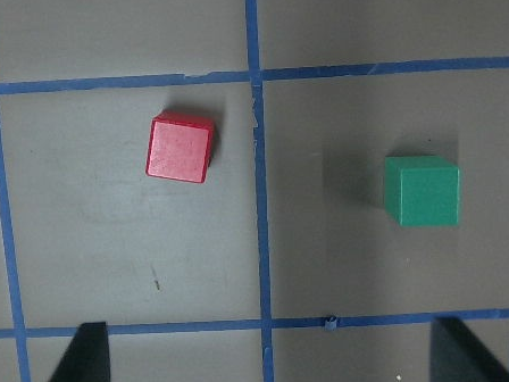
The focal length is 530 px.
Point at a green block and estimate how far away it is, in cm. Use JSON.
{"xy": [422, 184], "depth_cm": 42.5}
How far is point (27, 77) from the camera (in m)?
0.467
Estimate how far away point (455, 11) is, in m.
0.450
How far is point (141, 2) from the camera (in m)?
0.453
